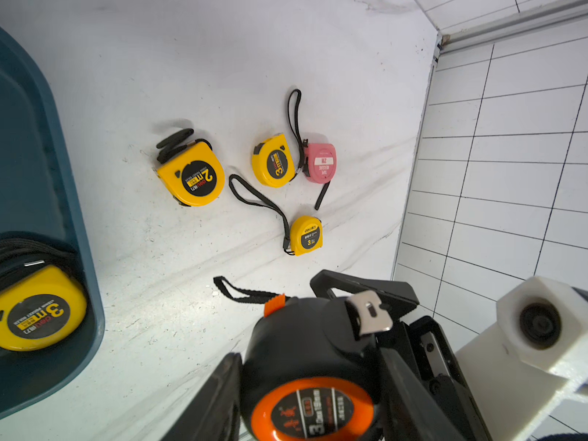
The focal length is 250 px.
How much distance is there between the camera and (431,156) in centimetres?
65.4

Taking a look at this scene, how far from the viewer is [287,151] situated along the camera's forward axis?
0.334m

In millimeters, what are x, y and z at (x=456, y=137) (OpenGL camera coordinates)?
(410, 195, -609)

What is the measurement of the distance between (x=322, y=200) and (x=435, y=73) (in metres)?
0.512

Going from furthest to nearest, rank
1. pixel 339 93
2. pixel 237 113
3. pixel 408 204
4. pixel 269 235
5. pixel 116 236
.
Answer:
1. pixel 408 204
2. pixel 339 93
3. pixel 269 235
4. pixel 237 113
5. pixel 116 236

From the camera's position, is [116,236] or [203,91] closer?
[116,236]

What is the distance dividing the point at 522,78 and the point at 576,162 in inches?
7.74

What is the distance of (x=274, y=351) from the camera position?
8.6 cm

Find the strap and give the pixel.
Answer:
(244, 293)

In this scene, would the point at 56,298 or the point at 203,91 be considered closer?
the point at 56,298

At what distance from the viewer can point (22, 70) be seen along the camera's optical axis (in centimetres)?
15.6

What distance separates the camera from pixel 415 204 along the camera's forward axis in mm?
685

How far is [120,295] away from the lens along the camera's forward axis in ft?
0.873

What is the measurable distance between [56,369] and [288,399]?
0.750 ft

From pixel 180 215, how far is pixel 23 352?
0.536ft

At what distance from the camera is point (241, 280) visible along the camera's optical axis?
357 millimetres

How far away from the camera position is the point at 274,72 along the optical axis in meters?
0.323

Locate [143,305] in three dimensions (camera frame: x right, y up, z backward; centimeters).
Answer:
(-16.7, -8.9, -28.2)
